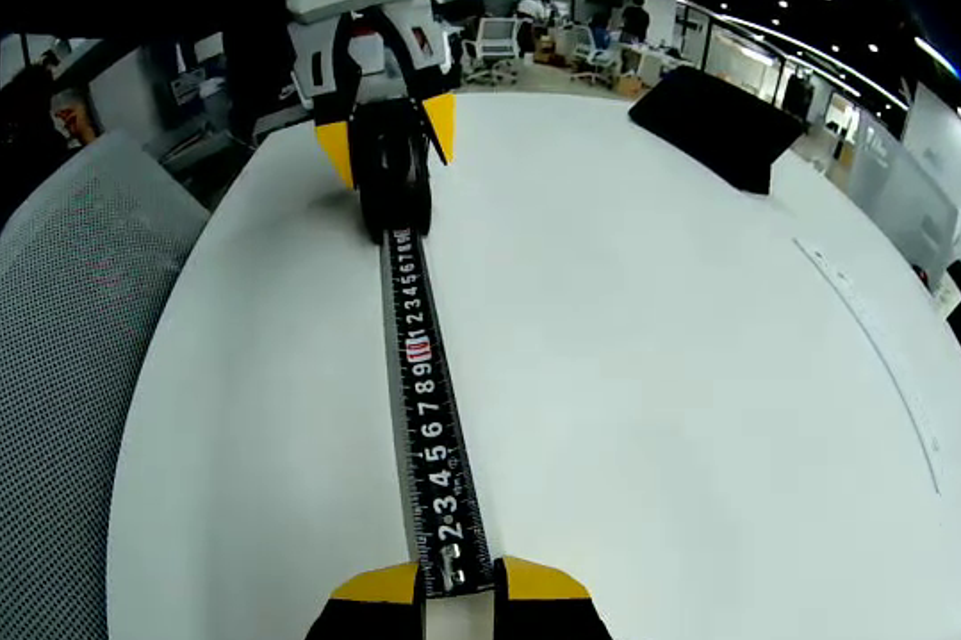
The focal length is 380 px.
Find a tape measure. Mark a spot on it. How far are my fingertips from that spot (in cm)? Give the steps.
Where the fingertips would meet: pixel (471, 548), depth ≈ 12.5 cm
Tape measure: pixel (439, 489), depth ≈ 13.2 cm
Ahead = object depth − fingertip depth = 13.2 − 12.5 = 0.7 cm
Right of the fingertips ≈ -1.1 cm
Down from the fingertips ≈ -2.1 cm
Total distance = √(ahead² + right² + down²) = √(0.7² + (-1.1)² + (-2.1)²) = 2.5 cm
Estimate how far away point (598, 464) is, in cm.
14.7
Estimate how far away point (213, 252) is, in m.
0.255
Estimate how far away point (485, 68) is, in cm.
305.7
